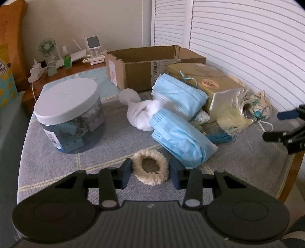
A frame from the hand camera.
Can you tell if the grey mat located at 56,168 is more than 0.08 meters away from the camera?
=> yes
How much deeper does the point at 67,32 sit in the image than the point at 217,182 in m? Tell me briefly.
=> My estimate is 0.556 meters.
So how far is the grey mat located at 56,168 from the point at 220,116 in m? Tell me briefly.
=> Around 0.263 meters, point to point.
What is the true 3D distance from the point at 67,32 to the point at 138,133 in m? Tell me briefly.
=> 0.911 meters
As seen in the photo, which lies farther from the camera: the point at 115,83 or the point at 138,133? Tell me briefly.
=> The point at 115,83 is more distant.
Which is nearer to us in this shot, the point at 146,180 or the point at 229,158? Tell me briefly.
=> The point at 146,180 is nearer the lens.
